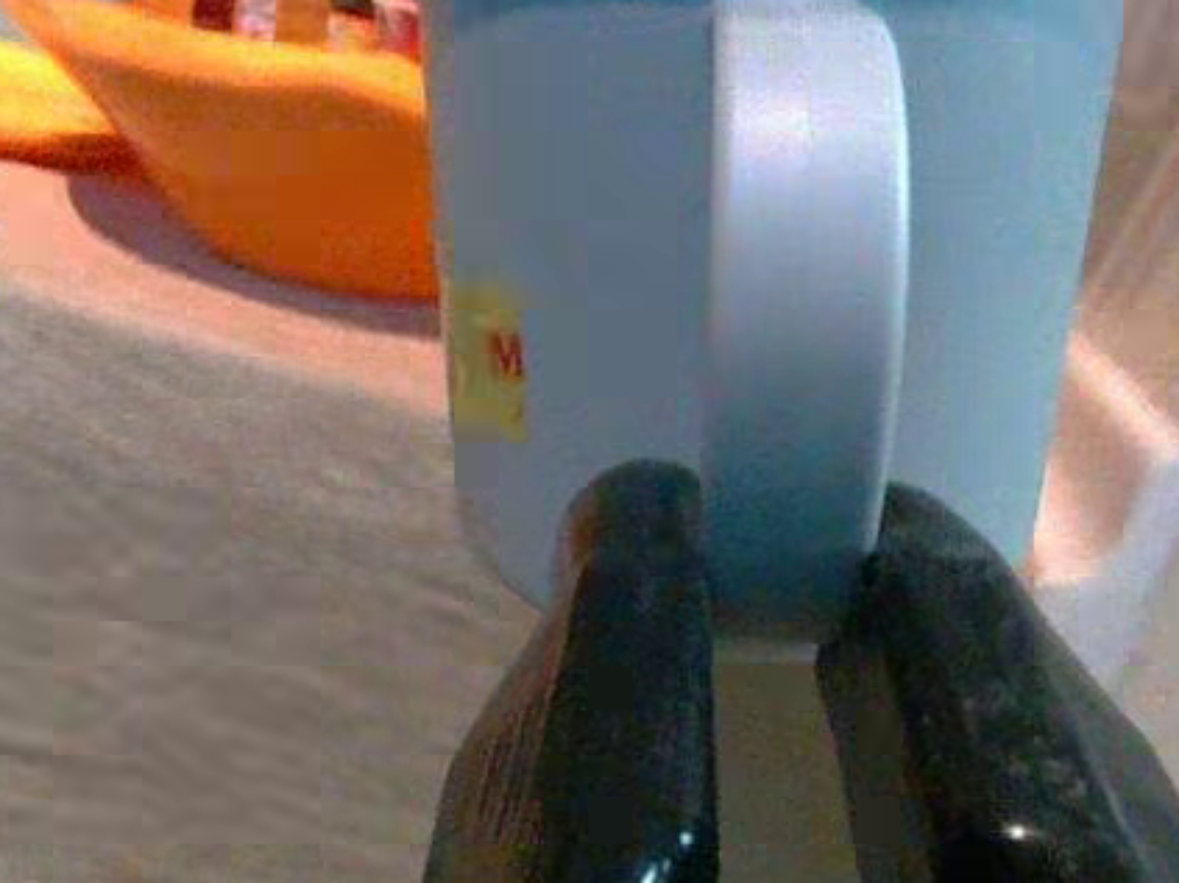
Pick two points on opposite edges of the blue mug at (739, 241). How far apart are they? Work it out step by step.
Physical size ≈ 7.0 cm
Edge pixels: (438, 236), (1082, 247)
Size in the image = √((1082 − 438)² + (247 − 236)²) = 644 px
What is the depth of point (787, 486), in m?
0.083
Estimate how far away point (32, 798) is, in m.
0.297
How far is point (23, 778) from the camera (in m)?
0.295
